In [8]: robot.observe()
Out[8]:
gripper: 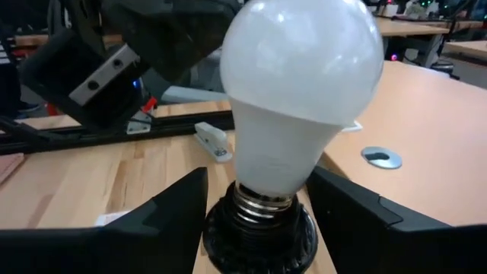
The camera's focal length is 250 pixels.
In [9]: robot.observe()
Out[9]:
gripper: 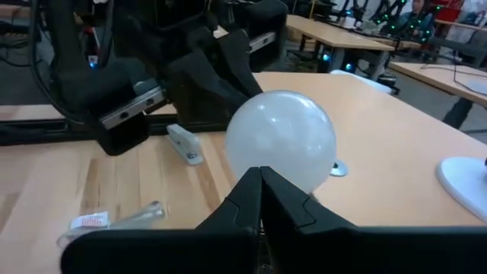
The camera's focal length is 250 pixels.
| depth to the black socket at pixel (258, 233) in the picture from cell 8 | 9 cm |
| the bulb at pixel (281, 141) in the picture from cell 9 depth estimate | 12 cm |
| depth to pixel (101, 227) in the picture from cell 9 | 37 cm |
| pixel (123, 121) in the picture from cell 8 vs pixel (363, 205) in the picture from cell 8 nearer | Pixel (363, 205) in the picture from cell 8 |
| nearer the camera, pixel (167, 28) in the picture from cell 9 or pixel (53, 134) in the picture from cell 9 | Pixel (167, 28) in the picture from cell 9 |
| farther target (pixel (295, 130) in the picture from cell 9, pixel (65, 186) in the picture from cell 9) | Pixel (65, 186) in the picture from cell 9 |
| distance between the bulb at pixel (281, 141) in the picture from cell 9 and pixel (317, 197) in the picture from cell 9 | 41 cm |
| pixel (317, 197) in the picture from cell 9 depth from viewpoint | 48 cm |
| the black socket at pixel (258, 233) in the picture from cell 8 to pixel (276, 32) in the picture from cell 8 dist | 7 cm |
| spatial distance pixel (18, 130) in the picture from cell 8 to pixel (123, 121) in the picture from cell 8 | 49 cm |
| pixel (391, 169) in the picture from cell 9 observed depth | 60 cm |
